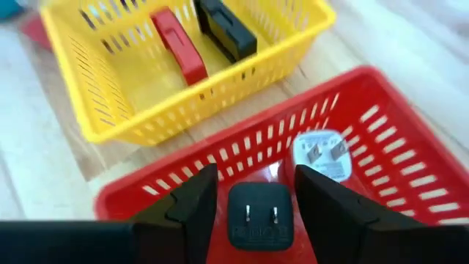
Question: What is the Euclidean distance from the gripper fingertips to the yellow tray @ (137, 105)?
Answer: Approximately 12.2 centimetres.

